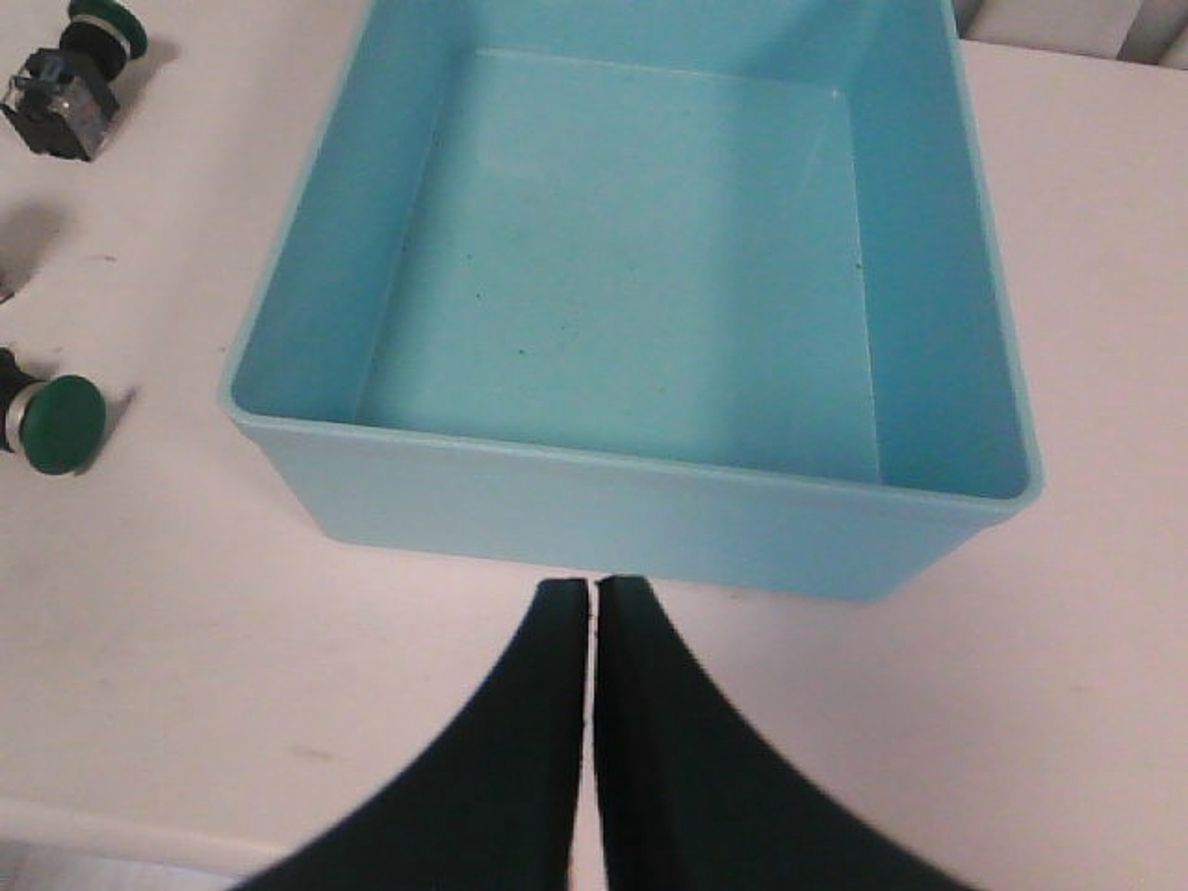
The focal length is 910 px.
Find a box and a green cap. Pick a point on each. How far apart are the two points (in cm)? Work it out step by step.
Box: pixel (633, 296), depth ≈ 40.6 cm
Green cap: pixel (64, 422), depth ≈ 33.7 cm
Gap across the image ≈ 22.0 cm
Depth gap = 40.6 - 33.7 = 6.9 cm
Straight-line distance = sqrt(gap across the image^2 + depth gap^2) = sqrt(22.0^2 + 6.9^2) = 23.1 cm
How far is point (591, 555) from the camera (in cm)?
32.4
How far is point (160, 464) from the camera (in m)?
0.356
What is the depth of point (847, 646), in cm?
33.5
